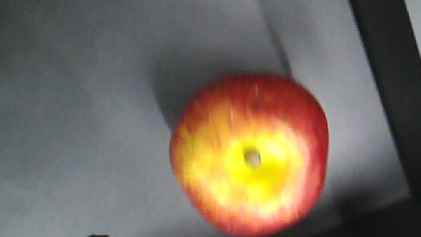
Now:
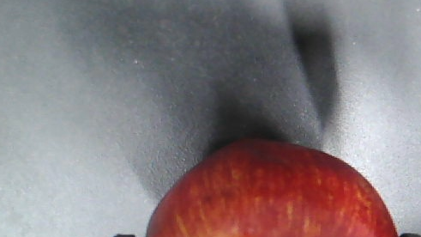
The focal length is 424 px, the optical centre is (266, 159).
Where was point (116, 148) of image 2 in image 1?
[145, 95]
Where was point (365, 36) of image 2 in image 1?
[300, 8]
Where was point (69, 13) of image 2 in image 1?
[116, 5]
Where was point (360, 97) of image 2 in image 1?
[303, 50]
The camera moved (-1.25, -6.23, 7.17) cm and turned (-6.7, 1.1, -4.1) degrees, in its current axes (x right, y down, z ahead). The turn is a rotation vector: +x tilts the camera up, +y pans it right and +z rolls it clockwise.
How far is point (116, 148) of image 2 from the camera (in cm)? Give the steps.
Same point in image 1: (145, 95)
Lens distortion: small
Corrected for the turn = (145, 95) rotated by (6.7, -1.1, 4.1) degrees = (140, 33)
Shift in y = 33 - 148 = -115 px
Pixels from centre = 33 - 159 = -126 px
Depth = (focal length * move down - pixels from centre * move ahead) / shift = (424 * (-6.23) - (-126) * 7.17) / (-115) = (-2641.52 - (-903.42)) / (-115) = -1738.1 / (-115) = 15.1 cm
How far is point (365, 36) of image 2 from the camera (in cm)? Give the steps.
Same point in image 1: (300, 8)
Lens distortion: small
Corrected for the turn = (300, 8) rotated by (6.7, -1.1, 4.1) degrees = (306, -47)
Shift in y = -47 - 36 = -83 px
Pixels from centre = -47 - 159 = -206 px
Depth = (focal length * move down - pixels from centre * move ahead) / shift = (424 * (-6.23) - (-206) * 7.17) / (-83) = (-2641.52 - (-1477.02)) / (-83) = -1164.5 / (-83) = 14.0 cm
